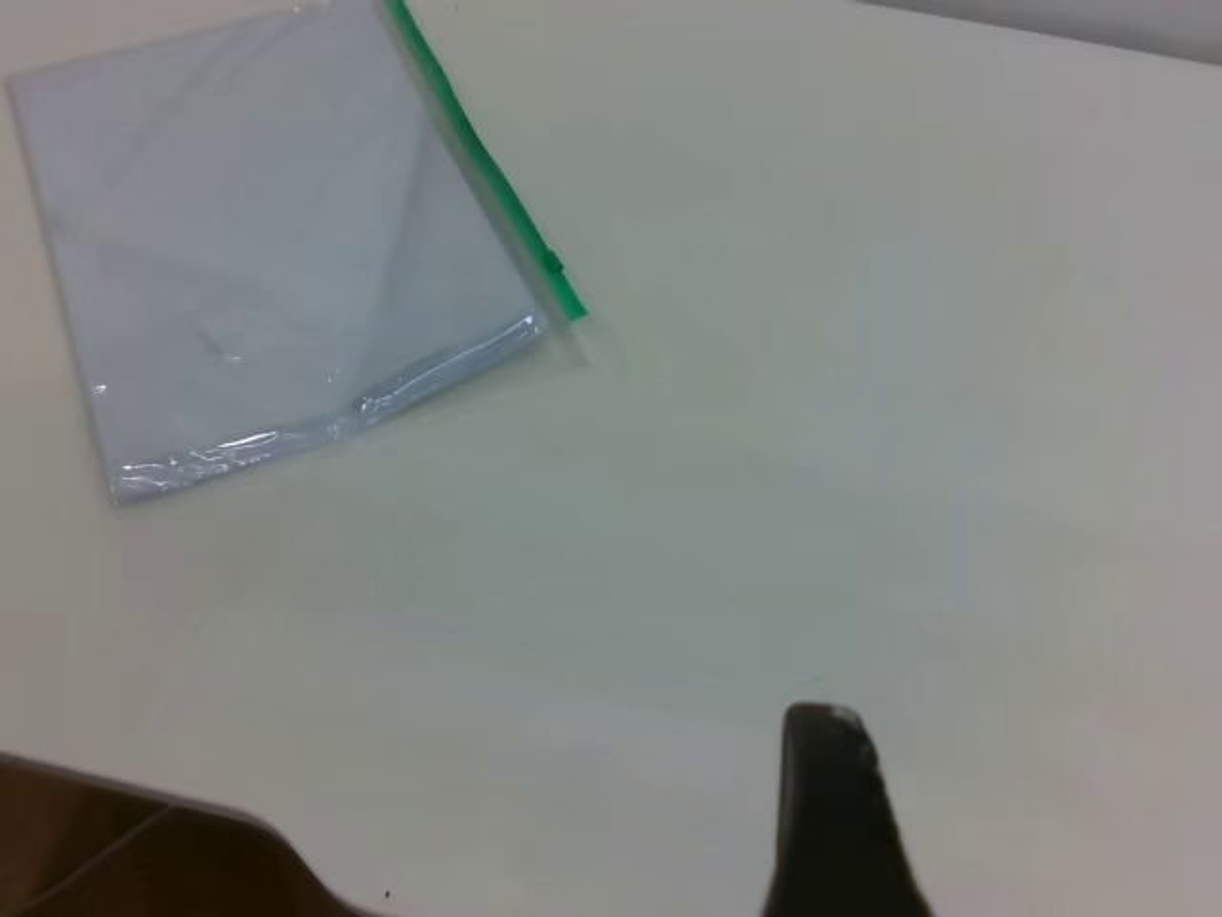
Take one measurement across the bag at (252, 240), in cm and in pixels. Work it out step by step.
Actual size ≈ 21.6 cm
Endpoints: (60, 293), (466, 183)
Size in pixels = sqrt((466 - 60)^2 + (293 - 183)^2) = 421 px
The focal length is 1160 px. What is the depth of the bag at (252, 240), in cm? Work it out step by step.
Distance from the camera = focal length * actual size / size in pixels = 1160 * 21.6 / 421 = 59.5 cm
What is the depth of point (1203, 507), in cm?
54.6
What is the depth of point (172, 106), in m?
0.663
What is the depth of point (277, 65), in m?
0.682
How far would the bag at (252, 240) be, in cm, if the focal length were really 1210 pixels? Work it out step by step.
Distance from the camera = focal length * actual size / size in pixels = 1210 * 21.6 / 421 = 62.1 cm
